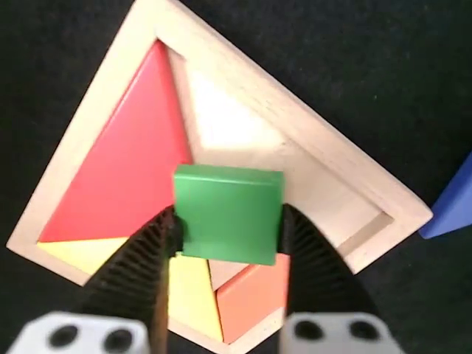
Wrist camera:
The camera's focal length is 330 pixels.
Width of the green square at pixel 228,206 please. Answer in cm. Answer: ~3.8 cm.
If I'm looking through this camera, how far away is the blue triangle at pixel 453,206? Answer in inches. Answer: ~4.9 in.
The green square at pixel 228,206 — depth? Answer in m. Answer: ~0.119 m.
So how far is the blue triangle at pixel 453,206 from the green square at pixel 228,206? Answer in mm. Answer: ~83 mm.
